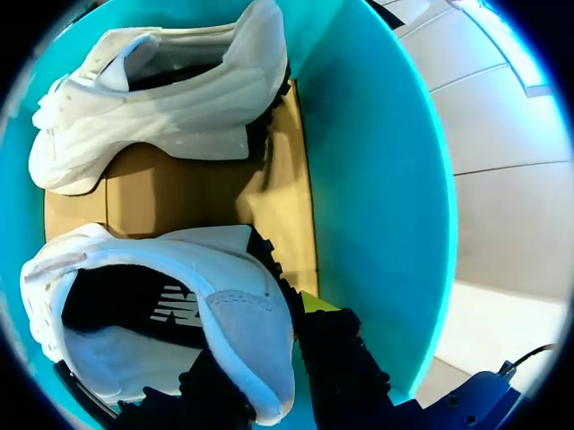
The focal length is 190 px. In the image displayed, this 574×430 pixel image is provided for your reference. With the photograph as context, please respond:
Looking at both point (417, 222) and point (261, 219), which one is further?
point (261, 219)

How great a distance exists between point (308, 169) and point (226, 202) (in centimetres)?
8.5

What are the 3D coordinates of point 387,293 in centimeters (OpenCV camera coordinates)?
(6.1, 4.4, 9.6)

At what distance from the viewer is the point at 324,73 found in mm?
123

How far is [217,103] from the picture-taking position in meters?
0.084

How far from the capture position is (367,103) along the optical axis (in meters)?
0.091

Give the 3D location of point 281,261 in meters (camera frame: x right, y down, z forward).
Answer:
(-0.004, 0.039, 0.175)

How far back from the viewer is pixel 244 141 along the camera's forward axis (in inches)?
5.44

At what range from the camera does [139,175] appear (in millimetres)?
137

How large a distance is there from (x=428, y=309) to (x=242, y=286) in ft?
0.296

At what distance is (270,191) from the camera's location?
0.173m

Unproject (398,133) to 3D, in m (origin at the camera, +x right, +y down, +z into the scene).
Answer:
(0.057, -0.043, 0.076)

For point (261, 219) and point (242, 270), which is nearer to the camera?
point (242, 270)

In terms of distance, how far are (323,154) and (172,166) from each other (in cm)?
13.6

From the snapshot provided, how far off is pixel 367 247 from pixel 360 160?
56mm

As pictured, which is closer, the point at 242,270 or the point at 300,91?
the point at 242,270

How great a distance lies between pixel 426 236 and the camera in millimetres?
70

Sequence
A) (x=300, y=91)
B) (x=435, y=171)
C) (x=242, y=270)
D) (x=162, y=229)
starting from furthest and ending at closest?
(x=300, y=91)
(x=162, y=229)
(x=242, y=270)
(x=435, y=171)

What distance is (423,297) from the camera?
0.228ft

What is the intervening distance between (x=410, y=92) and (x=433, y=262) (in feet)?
0.266

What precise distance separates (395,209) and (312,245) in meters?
0.106

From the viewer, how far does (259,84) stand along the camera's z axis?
0.083 m

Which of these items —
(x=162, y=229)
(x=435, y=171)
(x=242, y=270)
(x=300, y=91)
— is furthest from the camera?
(x=300, y=91)
